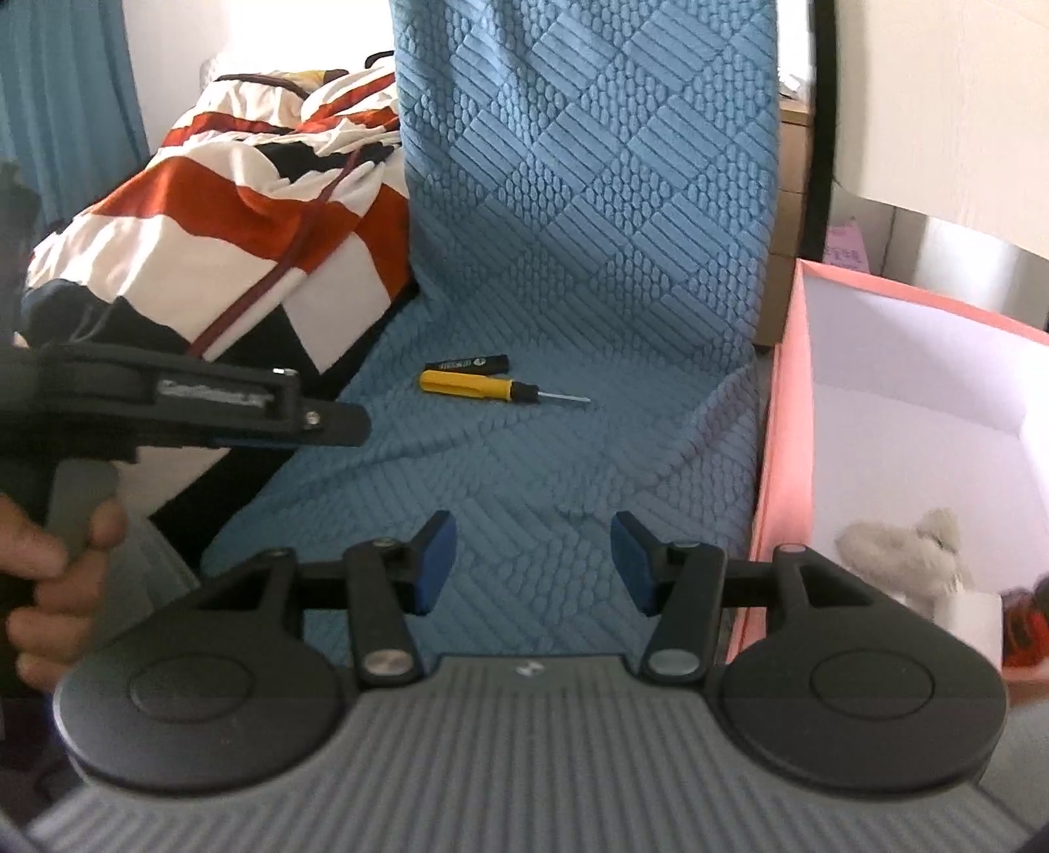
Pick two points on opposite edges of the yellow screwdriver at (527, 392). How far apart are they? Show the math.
Physical size ~ 15.1 cm
Opposite edges: (419, 380), (589, 399)
Size in pixels = sqrt((589 - 419)**2 + (399 - 380)**2) = 171 px
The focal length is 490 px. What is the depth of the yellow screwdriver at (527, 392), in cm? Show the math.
Depth = focal length * physical size / size in pixels = 490 * 15.1 / 171 = 43.3 cm
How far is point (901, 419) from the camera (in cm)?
33.2
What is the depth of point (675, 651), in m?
0.059
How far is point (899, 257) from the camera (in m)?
0.948
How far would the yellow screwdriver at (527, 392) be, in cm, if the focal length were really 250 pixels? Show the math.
Depth = focal length * physical size / size in pixels = 250 * 15.1 / 171 = 22.1 cm
